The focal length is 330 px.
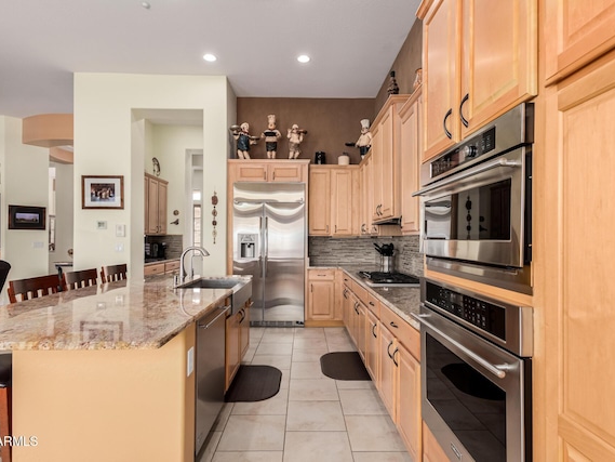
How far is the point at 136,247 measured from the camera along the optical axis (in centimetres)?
454

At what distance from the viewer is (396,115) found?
2831 millimetres

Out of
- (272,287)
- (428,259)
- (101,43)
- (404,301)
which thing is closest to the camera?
(428,259)

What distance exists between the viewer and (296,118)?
5.25m

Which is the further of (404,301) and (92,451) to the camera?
(404,301)

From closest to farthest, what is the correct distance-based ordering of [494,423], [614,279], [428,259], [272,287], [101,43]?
[614,279], [494,423], [428,259], [101,43], [272,287]

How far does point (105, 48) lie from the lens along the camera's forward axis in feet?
12.3

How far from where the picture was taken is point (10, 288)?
7.13ft

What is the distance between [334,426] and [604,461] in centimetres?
187

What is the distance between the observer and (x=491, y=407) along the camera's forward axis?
43.3 inches

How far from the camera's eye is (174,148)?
6293 mm

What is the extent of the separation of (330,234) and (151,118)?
3022mm

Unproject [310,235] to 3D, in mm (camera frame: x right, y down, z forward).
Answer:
(48, 64, 4984)

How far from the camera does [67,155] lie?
24.6 feet

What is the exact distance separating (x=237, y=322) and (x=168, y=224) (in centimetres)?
419

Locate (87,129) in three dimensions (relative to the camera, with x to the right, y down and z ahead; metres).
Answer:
(-2.87, -1.32, 4.34)

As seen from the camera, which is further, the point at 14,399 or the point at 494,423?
the point at 14,399

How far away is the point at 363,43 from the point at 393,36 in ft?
1.09

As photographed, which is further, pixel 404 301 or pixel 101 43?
pixel 101 43

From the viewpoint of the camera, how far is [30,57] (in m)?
3.94

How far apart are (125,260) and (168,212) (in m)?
2.14

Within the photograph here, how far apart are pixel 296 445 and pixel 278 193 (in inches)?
126

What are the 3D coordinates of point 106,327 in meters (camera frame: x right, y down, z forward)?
(-0.84, 0.40, 1.40)
